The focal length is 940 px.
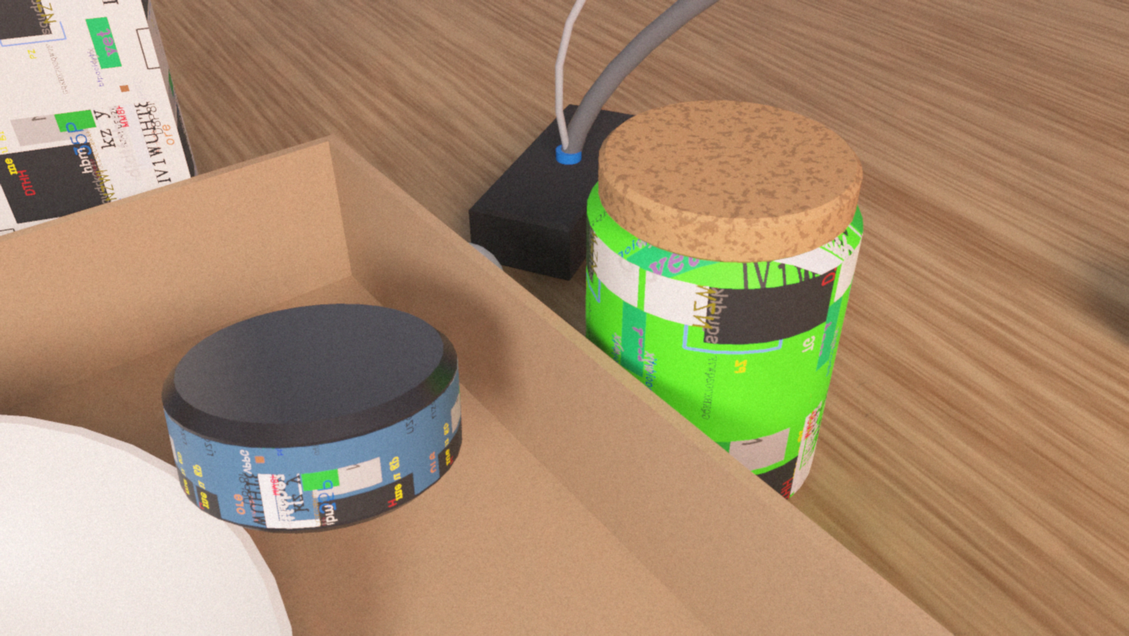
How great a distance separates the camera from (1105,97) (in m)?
0.621

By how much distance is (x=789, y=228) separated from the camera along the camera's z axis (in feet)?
0.864

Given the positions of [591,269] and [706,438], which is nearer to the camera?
[706,438]

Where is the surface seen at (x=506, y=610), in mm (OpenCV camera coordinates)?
(-19, 95, 307)

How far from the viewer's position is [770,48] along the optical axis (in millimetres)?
690

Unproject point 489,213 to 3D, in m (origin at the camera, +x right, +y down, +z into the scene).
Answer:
(-0.036, -0.050, 0.452)

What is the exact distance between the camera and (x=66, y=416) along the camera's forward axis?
38.1 centimetres

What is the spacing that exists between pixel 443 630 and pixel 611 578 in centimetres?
5.8

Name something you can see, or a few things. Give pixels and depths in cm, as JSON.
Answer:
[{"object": "jar", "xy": [726, 270], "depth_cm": 27.0}]

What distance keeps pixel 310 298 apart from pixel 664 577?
8.80 inches

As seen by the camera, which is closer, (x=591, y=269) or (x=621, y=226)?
(x=621, y=226)

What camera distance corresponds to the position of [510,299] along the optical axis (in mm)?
327

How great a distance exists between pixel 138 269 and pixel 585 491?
0.684 ft

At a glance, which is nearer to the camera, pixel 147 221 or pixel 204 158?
pixel 147 221

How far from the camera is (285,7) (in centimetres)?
76.6

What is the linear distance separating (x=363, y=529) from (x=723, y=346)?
5.74 inches

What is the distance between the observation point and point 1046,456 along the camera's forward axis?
36.4 centimetres

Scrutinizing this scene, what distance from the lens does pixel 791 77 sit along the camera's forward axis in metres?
0.650
